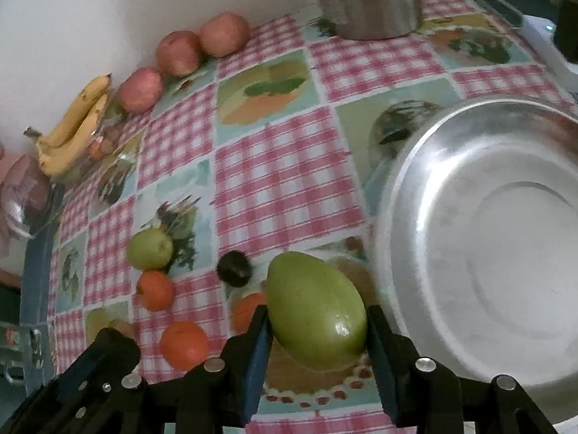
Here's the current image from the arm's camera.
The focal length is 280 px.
The steel plate at pixel (517, 250) is fixed in place; which horizontal direction should the orange at pixel (185, 344) be shifted to reach it?

Right

Pretend the robot grabs the steel plate at pixel (517, 250) and brings it to the green pear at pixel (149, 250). Does the gripper carry it left or right in the frame?

Left

With fingers that open to 20 mm, is the green mango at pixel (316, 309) too wide for the gripper to close around it? Answer yes or no.

Yes

Direction check: does moving the green mango to the orange at pixel (185, 344) mean going left or right in the image?

Left

